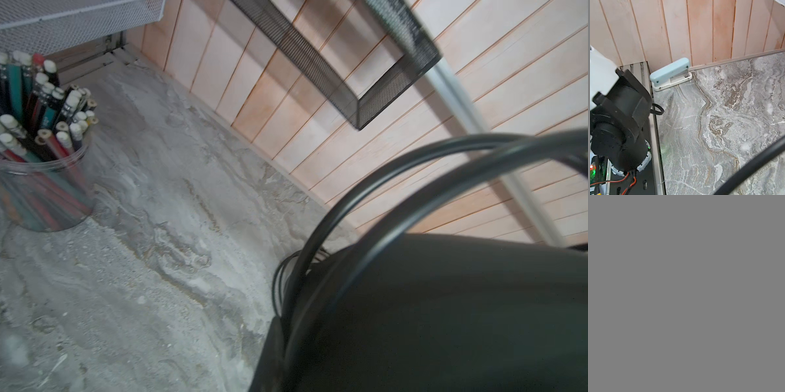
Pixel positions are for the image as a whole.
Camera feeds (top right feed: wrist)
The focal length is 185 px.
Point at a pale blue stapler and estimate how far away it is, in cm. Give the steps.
Position in the image: (671, 74)
Edges: (651, 81), (689, 68)
Span in the image = √((689 − 651)² + (81 − 68)²) = 40 px
True span ≈ 9.6 cm
Distance from the camera = focal length × true span ÷ span in the image = 185 × 9.6 ÷ 40 = 44.4 cm
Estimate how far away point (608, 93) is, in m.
0.212
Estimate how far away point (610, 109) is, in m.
0.195
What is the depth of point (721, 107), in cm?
40.9
